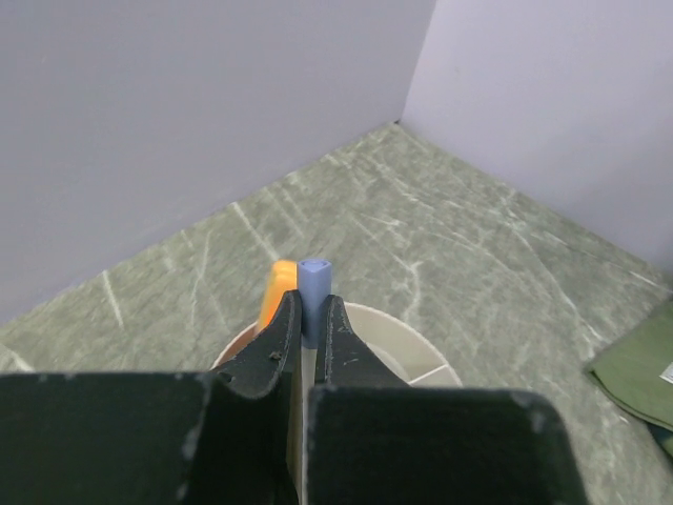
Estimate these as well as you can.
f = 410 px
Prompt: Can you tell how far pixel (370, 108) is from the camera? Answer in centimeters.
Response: 58.8 centimeters

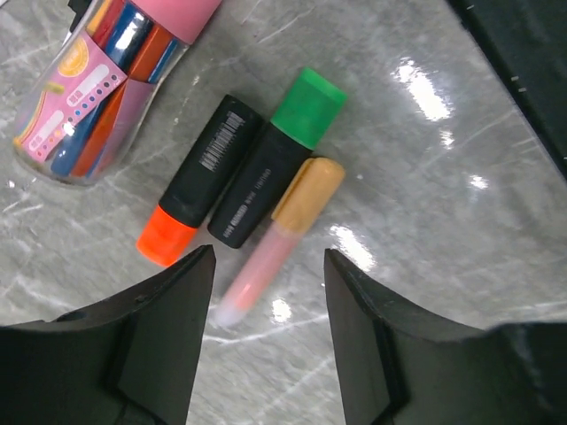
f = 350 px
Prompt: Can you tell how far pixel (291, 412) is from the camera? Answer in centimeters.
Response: 25.1 centimeters

